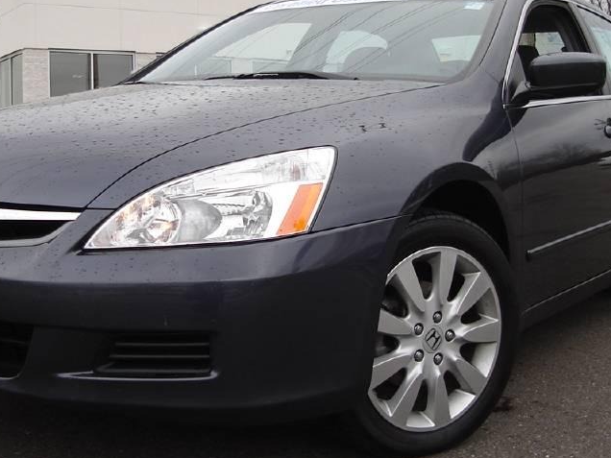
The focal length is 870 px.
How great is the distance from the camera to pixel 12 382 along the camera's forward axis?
6.70ft

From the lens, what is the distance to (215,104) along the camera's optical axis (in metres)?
2.51

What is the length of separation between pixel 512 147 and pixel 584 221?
0.64 m

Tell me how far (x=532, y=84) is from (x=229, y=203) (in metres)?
1.38

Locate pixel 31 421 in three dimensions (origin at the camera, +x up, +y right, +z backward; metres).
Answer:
(-0.59, -0.84, -2.66)

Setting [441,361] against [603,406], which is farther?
[603,406]

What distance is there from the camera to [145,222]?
1.99m

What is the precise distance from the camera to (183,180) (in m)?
2.04

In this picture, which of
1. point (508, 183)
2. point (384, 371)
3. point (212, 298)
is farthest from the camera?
point (508, 183)

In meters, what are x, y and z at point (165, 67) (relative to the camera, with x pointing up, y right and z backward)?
(0.68, -0.59, -3.64)

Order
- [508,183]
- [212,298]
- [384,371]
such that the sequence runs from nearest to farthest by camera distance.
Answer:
1. [212,298]
2. [384,371]
3. [508,183]

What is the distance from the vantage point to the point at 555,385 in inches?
125

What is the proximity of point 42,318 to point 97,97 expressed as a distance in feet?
3.94

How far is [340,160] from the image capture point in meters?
2.17

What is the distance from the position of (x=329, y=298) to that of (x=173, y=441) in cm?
78

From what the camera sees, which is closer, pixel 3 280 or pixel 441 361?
pixel 3 280

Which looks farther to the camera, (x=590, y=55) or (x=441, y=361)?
(x=590, y=55)

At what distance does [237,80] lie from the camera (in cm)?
303

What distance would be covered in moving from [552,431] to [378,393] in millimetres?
674

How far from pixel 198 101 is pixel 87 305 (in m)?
0.88

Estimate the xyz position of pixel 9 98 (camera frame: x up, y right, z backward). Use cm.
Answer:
(368, -836, -2409)

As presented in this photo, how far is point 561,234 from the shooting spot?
122 inches

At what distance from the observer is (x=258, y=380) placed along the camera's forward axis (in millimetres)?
2004
